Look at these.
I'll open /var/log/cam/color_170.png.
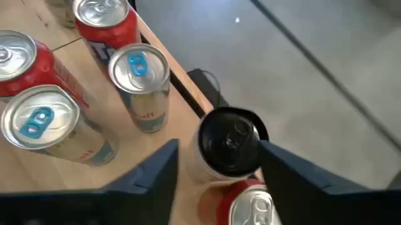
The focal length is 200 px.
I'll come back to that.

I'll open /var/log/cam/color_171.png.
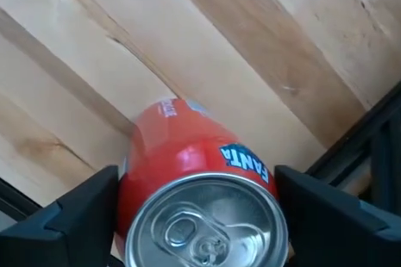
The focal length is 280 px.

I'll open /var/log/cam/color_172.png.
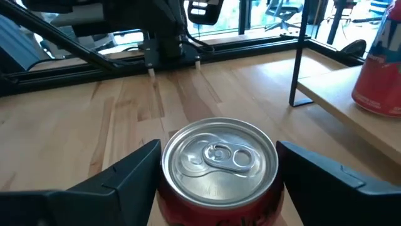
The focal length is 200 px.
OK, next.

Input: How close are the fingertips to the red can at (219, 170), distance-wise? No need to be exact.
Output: 2 cm.
